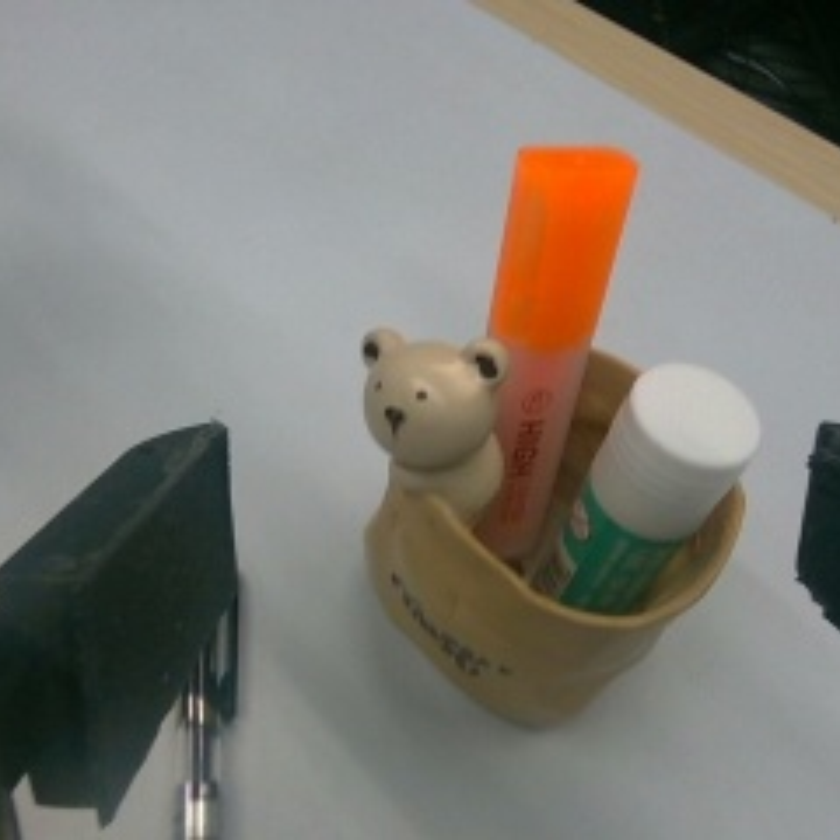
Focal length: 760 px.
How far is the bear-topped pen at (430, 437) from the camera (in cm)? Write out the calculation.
Physical span ≈ 3.1 cm
Opposite edges: (427, 492), (436, 342)
Span in the image = sqrt((436 - 427)^2 + (492 - 342)^2) = 150 px
Depth = focal length * physical span / span in the image = 760 * 3.1 / 150 = 15.7 cm
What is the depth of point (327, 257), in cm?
31.3
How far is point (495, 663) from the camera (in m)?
0.176
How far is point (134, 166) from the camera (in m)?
0.338
